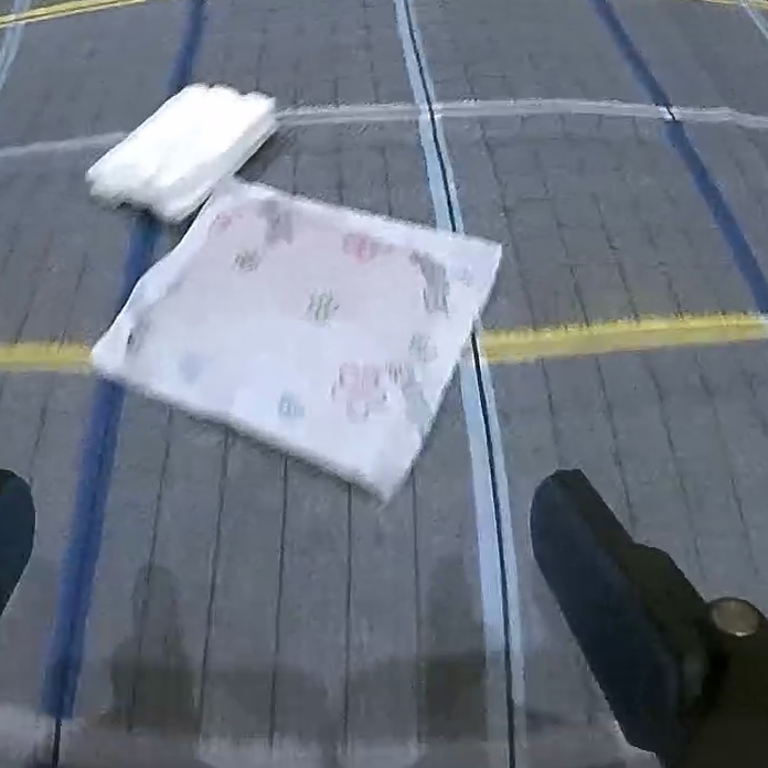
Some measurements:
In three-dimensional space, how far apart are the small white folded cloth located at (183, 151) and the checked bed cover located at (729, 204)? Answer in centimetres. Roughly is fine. Roughly 20 centimetres.
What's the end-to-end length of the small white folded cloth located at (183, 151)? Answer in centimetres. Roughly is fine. 6 centimetres.
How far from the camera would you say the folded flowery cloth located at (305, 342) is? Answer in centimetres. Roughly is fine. 18 centimetres or so.
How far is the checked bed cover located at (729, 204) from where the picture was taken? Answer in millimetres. About 212 millimetres from the camera.
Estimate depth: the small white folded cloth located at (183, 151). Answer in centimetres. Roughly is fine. I'd say 23 centimetres.
